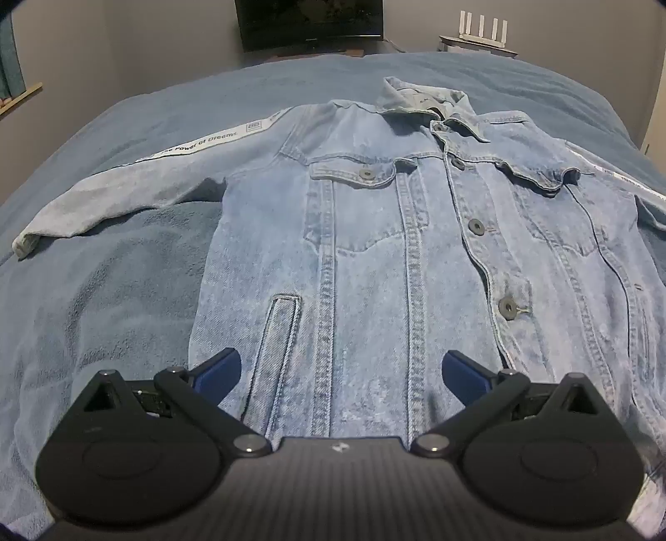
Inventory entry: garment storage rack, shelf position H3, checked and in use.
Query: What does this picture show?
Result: A light-wash denim jacket is spread out on a bed with a blue-grey blanket, with a dark gripper in the foreground.
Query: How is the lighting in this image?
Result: The lighting is soft and fairly even, with no harsh shadows.
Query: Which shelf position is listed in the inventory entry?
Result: H3
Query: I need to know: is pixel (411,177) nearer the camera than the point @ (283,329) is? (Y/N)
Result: N
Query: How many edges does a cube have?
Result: Twelve edges
